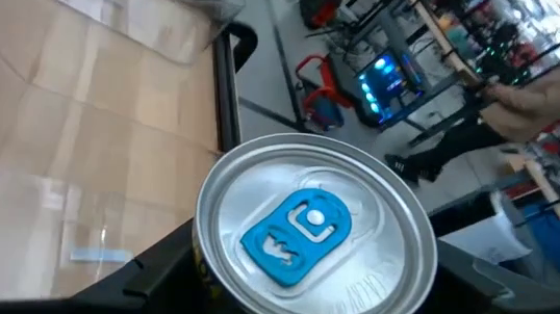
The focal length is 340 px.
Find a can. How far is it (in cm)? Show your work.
Position in the image: (314, 241)
Endpoints: (196, 214), (434, 274)
Size in pixels = √((434 − 196)² + (274 − 214)²) = 245 px
Physical size ≈ 5.4 cm
Depth = focal length × physical size ÷ size in pixels = 340 × 5.4 ÷ 245 = 7.5 cm
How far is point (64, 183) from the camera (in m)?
0.265
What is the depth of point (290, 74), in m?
2.559
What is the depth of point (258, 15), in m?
2.834
